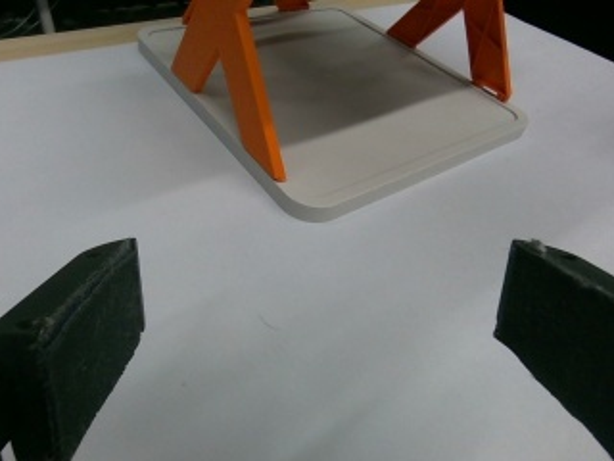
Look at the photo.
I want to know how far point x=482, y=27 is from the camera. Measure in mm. Roughly 357 millimetres
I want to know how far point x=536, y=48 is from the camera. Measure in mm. Roughly 499 millimetres
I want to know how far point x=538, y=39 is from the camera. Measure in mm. Roughly 524 millimetres
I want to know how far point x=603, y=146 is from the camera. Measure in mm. Roughly 361 millimetres
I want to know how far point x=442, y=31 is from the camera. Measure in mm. Roughly 496 millimetres
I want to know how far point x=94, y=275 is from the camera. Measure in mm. Roughly 68 millimetres
